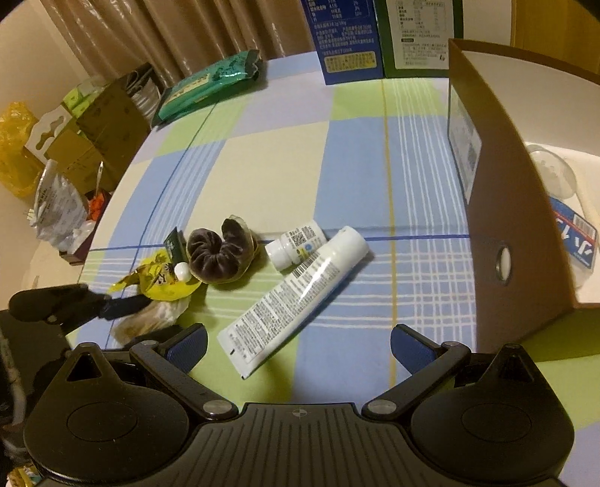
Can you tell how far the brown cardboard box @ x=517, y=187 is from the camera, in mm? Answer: 104 millimetres
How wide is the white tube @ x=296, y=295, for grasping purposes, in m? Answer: 0.03 metres
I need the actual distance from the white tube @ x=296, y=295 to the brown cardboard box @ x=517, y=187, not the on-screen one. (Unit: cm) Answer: 16 centimetres
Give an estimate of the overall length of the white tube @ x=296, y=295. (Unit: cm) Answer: 14 centimetres
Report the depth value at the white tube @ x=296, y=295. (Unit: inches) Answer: 8 inches
